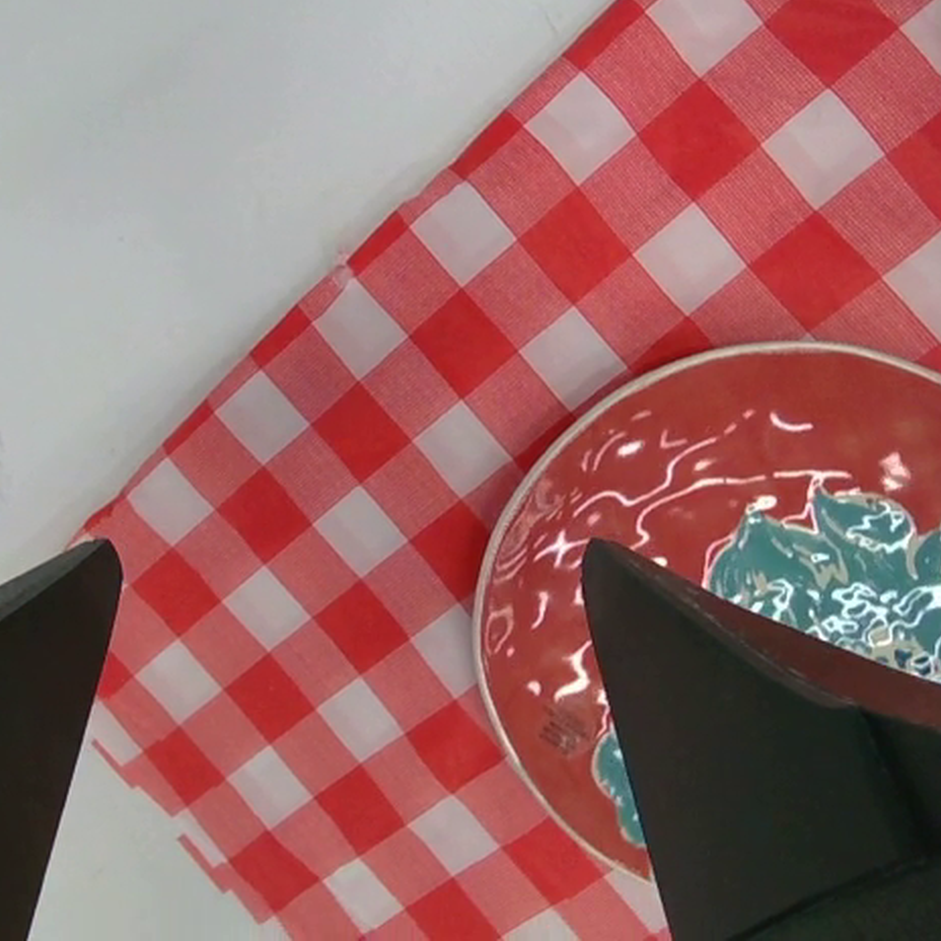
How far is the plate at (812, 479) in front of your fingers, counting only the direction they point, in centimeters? Roughly 10.0 cm ahead of the tips.
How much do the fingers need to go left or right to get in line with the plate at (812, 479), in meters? 0.170 m right to line up with the plate at (812, 479).
